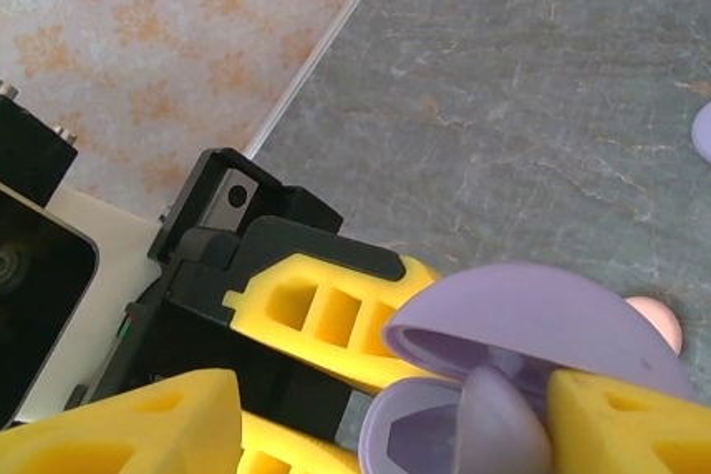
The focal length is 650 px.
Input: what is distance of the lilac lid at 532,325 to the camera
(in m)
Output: 0.092 m.
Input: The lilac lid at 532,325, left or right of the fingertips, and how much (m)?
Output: Right 0.020 m.
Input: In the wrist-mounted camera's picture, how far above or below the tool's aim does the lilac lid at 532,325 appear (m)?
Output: Up 0.010 m.
